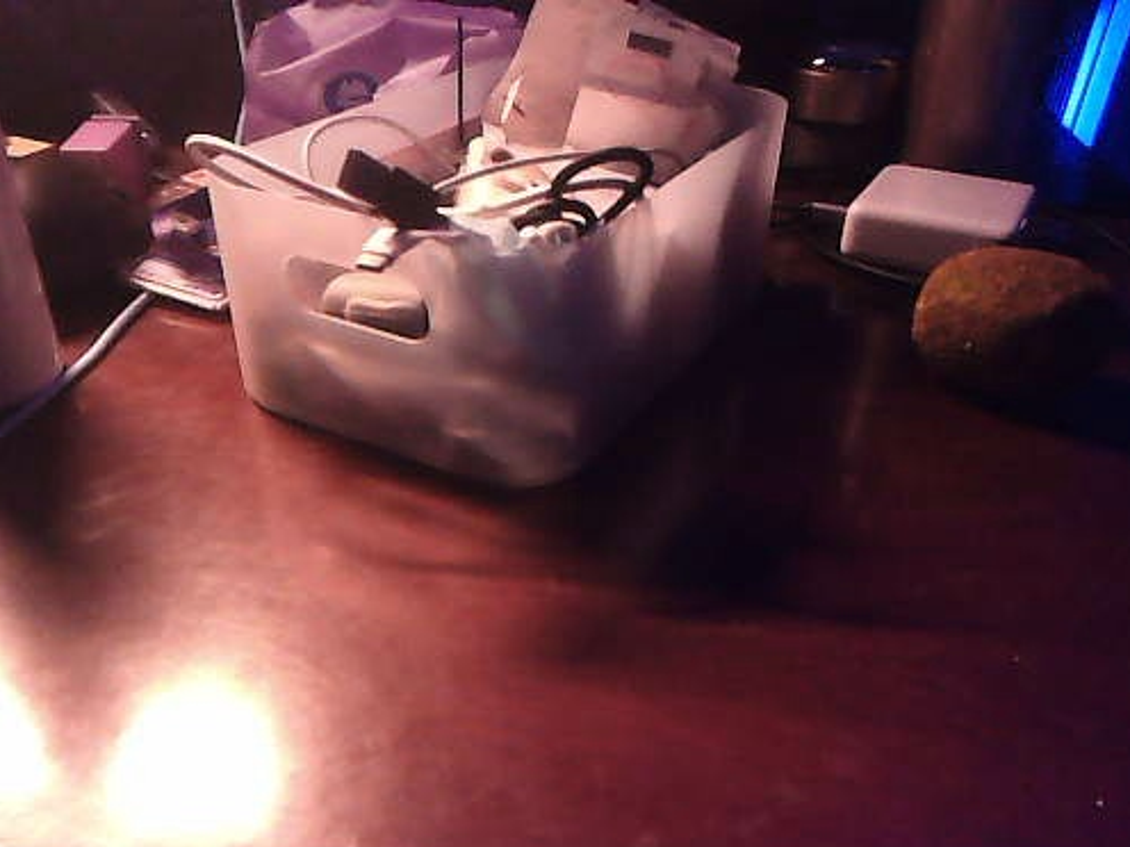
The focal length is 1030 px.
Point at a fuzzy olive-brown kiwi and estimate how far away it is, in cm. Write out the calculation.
Pixel: (1010, 319)
Edge pixels: (1014, 247), (1014, 401)
Size in the image = 401 - 247 = 154 px
True size: about 5.8 cm
Depth = focal length * true size / size in the image = 1030 * 5.8 / 154 = 38.8 cm
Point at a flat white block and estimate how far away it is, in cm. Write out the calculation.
Pixel: (939, 217)
Edge pixels: (845, 212), (1012, 237)
Size in the image = sqrt((1012 - 845)^2 + (237 - 212)^2) = 169 px
True size: about 7.6 cm
Depth = focal length * true size / size in the image = 1030 * 7.6 / 169 = 46.3 cm
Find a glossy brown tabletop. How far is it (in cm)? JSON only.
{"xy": [691, 754], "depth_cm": 26.1}
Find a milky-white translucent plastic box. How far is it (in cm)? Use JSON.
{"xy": [531, 342], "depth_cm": 32.4}
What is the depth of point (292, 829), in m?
0.242
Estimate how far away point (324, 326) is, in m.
0.358
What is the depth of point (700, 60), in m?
0.408
